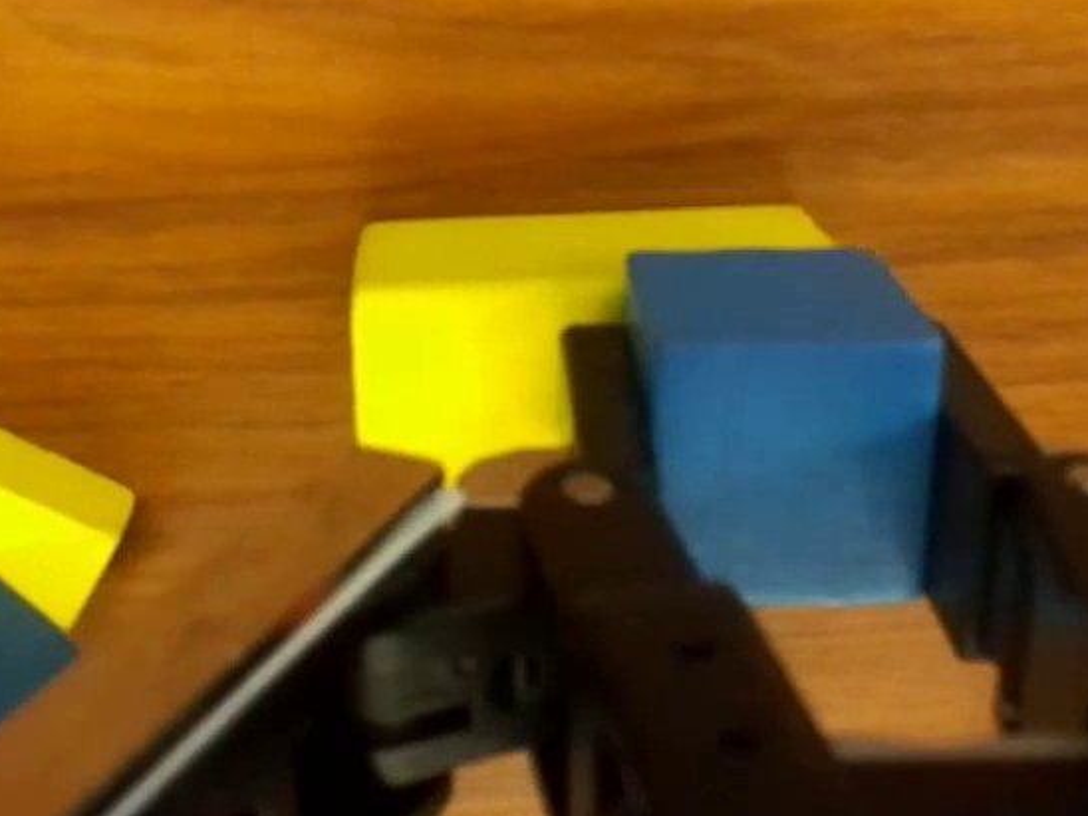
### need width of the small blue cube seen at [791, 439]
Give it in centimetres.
around 3 centimetres

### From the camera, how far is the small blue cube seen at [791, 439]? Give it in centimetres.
around 14 centimetres

